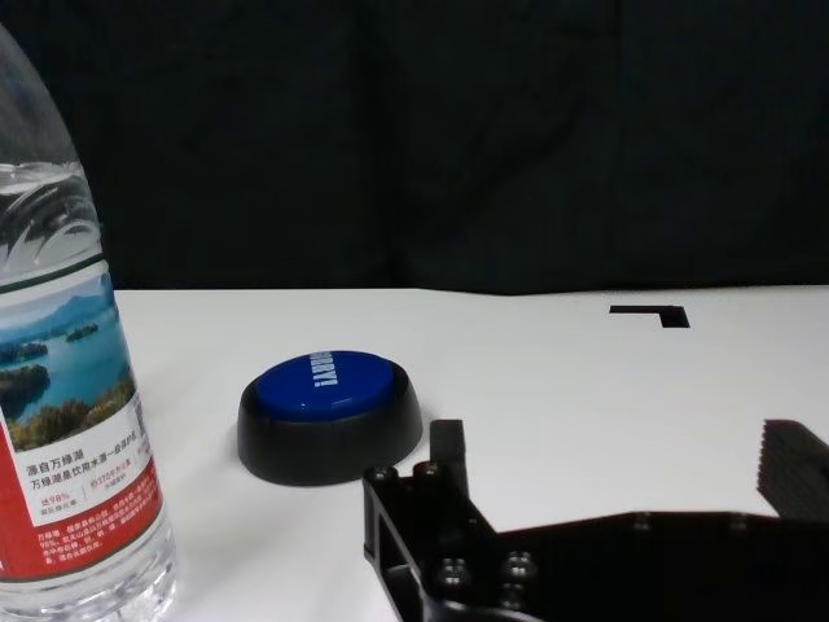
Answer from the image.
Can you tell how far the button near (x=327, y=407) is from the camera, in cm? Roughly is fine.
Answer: Approximately 34 centimetres
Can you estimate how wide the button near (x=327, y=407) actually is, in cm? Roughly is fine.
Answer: Approximately 8 centimetres
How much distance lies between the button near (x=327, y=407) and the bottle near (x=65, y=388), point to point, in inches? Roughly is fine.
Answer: Approximately 5 inches
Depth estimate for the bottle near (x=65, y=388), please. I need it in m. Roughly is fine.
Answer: Approximately 0.22 metres
